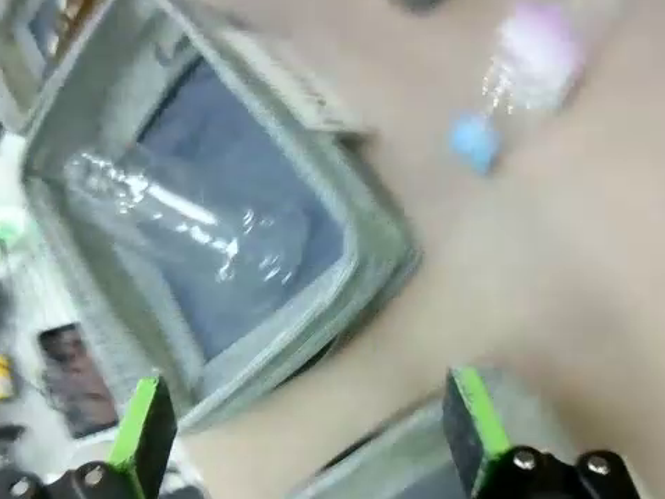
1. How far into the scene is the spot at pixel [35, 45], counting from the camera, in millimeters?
550 mm
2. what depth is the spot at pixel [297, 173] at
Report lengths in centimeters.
36.6 cm
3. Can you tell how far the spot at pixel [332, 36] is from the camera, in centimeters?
36.8 cm
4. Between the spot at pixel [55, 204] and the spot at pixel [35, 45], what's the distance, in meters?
0.310 m
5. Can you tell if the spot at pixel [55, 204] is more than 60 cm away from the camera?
no
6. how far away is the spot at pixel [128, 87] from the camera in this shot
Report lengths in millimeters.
411 mm
